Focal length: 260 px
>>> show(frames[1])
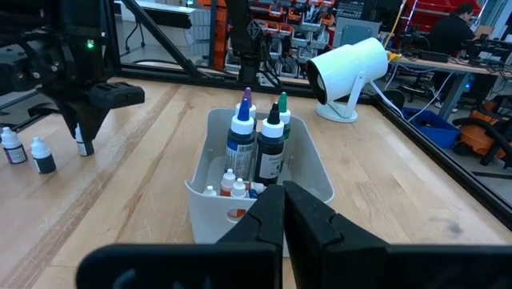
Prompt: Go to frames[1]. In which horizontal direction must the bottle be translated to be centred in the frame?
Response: right

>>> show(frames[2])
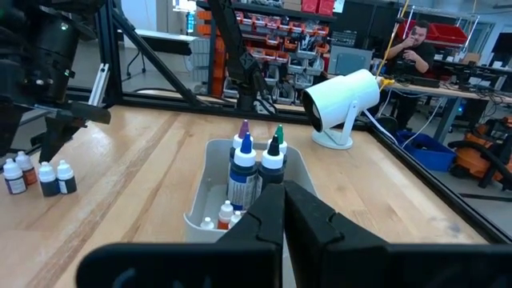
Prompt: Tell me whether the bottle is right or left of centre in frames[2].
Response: left

